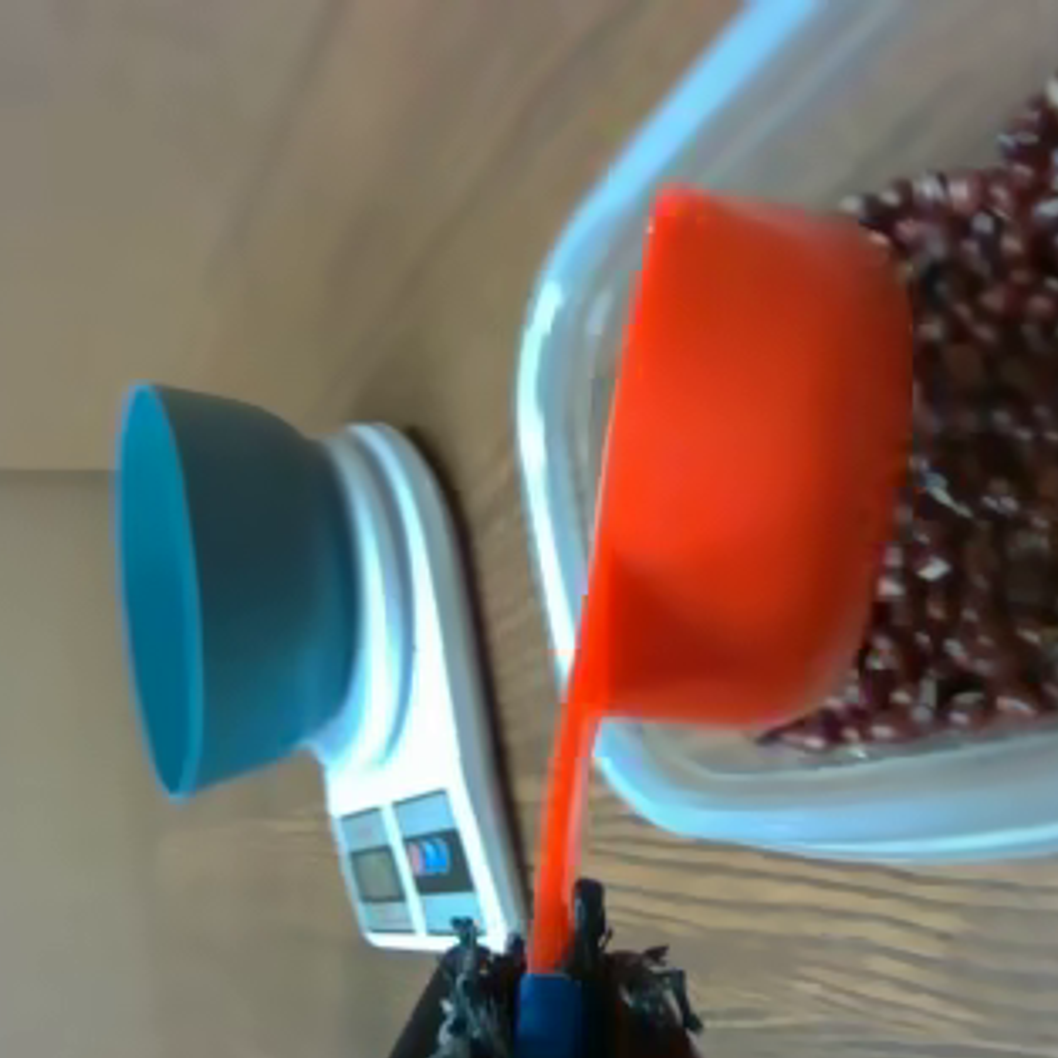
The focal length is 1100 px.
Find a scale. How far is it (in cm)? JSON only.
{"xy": [403, 741], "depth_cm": 42.9}
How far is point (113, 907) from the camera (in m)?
1.127
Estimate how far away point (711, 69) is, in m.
0.165
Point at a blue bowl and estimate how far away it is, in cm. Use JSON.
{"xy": [231, 508], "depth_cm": 38.0}
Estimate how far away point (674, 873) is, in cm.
31.6
